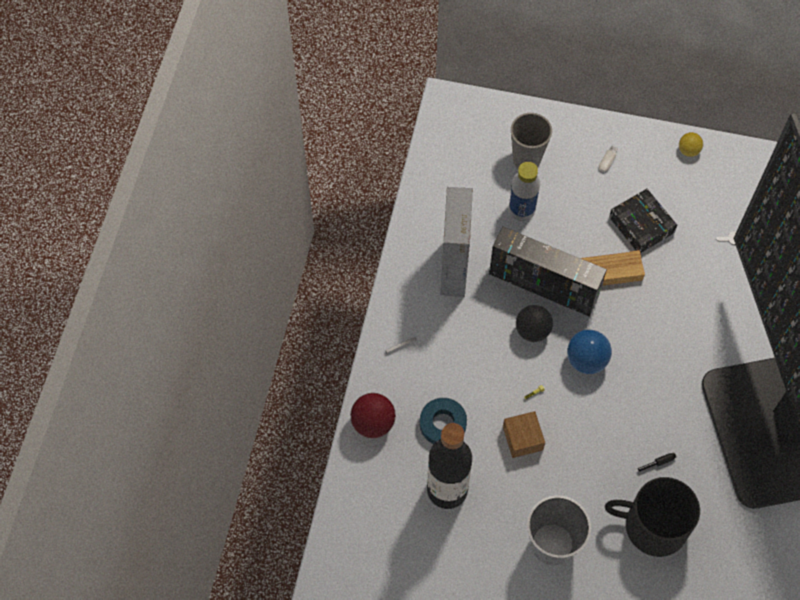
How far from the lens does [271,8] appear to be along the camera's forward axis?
2.107 meters

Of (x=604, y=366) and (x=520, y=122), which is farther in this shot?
(x=520, y=122)

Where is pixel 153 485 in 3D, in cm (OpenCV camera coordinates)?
(-35.8, 26.9, 197.3)

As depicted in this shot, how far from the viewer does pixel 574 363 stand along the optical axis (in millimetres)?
2013

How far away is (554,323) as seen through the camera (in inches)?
82.08

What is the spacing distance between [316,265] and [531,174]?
0.893 meters

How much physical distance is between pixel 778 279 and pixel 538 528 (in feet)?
1.586

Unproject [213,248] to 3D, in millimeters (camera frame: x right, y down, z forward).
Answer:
(-281, -78, 2046)

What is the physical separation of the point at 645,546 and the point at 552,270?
0.423m

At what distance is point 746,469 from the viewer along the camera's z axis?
1.972 metres

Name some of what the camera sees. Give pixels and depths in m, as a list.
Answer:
- bottle [449, 468]: 1.817 m
- cup [530, 138]: 2.197 m

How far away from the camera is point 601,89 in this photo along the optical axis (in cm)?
243.4

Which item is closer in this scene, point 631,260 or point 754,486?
point 754,486

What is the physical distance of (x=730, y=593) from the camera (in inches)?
74.92

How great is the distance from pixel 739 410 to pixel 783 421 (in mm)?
67

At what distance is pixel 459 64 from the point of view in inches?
96.93

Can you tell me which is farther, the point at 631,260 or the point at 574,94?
the point at 574,94

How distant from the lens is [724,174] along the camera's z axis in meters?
2.200
